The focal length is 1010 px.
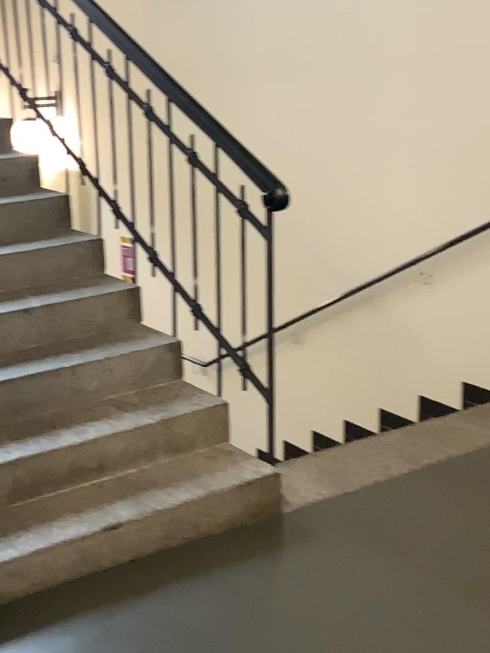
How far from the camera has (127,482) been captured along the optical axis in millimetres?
3243

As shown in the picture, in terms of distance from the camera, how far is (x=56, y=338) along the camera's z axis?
12.0 feet

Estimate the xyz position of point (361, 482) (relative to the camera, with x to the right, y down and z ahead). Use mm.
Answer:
(400, 538, 3577)

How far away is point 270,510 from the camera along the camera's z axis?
132 inches

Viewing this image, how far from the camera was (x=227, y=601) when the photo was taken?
2.83 meters

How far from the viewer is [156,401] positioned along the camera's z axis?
3.56 meters

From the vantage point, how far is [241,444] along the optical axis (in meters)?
3.60

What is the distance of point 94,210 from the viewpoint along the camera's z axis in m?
4.26

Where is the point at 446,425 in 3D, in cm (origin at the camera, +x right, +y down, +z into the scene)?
(79, 39, 408)

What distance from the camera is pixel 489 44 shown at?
15.2 ft

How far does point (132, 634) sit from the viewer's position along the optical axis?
267 centimetres

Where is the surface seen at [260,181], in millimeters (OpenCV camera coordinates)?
(49, -446, 3117)
